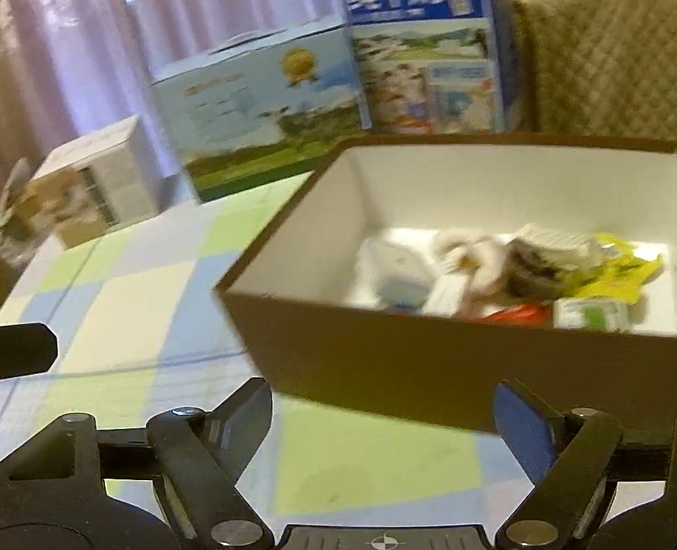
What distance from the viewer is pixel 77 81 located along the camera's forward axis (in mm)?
1523

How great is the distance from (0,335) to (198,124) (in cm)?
57.7

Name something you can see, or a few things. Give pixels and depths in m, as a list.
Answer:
- brown box (473, 368): 0.299 m

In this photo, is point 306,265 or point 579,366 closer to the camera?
point 579,366

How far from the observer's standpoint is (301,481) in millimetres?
355

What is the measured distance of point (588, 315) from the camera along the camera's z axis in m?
0.362

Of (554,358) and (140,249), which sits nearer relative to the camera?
(554,358)

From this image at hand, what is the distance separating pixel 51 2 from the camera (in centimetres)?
133.7

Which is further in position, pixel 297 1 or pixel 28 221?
pixel 297 1

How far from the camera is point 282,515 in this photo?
33.5 cm

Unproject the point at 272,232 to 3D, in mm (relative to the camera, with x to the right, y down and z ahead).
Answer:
(-55, -36, 421)

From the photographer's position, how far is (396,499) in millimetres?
324

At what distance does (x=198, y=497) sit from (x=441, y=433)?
1.039 ft

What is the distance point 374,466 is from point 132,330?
338 mm

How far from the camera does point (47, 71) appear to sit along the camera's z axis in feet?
4.867

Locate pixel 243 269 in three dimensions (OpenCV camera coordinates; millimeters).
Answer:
(-73, -4, 387)

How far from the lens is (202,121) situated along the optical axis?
66.8 centimetres

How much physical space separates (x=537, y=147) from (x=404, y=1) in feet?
1.029
